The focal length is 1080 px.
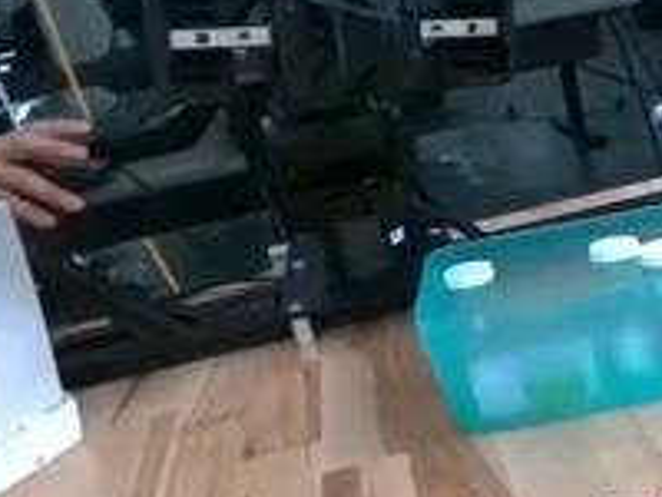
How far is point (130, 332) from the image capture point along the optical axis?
75.4cm

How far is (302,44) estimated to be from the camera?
57.3 centimetres

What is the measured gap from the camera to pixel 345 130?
2.323 ft

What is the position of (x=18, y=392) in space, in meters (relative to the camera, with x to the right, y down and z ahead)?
(-0.163, 0.079, 0.616)

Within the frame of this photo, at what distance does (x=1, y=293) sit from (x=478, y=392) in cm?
26.2

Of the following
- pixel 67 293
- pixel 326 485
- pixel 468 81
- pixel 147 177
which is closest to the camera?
pixel 326 485

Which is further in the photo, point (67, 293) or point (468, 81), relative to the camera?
point (67, 293)

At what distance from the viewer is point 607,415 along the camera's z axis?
50.2cm

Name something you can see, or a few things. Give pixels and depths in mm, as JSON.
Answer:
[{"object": "teal bin", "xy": [604, 342], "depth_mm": 497}]

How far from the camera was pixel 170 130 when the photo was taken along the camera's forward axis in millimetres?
1224

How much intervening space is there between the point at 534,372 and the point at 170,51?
23.7cm

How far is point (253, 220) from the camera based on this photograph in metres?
1.104

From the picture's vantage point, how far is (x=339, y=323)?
724mm

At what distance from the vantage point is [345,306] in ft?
2.364

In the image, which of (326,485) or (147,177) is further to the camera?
(147,177)

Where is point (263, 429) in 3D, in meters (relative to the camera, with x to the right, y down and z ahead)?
(-0.035, 0.099, 0.599)

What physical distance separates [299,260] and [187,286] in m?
0.155

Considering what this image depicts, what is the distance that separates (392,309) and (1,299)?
241 mm
